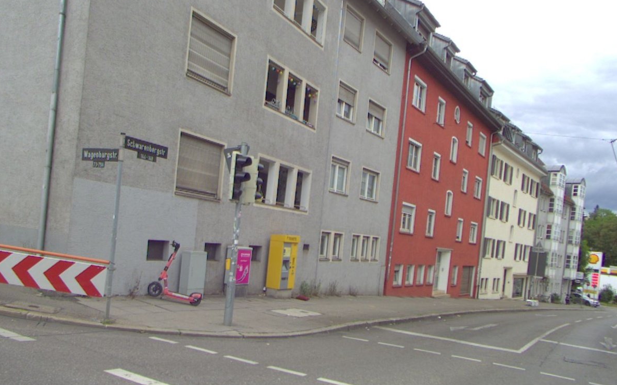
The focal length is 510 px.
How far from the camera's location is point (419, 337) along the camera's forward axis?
12553mm

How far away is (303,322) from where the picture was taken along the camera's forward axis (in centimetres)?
1139

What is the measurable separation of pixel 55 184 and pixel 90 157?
1.61 meters

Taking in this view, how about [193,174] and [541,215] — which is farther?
[541,215]

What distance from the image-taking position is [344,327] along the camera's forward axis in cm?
1172

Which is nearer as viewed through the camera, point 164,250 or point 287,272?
point 164,250

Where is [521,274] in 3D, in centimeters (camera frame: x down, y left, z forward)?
(732, -1936, 4911)

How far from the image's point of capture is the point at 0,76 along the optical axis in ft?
33.9

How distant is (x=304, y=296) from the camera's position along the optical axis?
56.5 ft

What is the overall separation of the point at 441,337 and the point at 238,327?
5949 millimetres

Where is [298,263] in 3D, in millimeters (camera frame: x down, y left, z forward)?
(2275, 341, 17025)

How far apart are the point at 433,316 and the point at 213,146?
1035 cm

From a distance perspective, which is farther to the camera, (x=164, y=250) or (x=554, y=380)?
(x=164, y=250)

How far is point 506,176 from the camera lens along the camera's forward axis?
42814 millimetres

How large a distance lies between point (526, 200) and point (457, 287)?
61.2 feet

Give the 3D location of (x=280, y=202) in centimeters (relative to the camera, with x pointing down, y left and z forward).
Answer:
(33, 92, 1669)

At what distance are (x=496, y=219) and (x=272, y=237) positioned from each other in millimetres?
30515

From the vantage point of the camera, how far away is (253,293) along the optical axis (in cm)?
1461

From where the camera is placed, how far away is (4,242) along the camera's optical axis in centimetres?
981

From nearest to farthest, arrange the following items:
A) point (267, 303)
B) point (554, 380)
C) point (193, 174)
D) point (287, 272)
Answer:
1. point (554, 380)
2. point (193, 174)
3. point (267, 303)
4. point (287, 272)

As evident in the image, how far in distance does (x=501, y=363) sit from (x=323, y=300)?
8.31 metres

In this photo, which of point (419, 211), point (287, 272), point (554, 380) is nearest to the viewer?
point (554, 380)

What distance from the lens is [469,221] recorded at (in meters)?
35.5
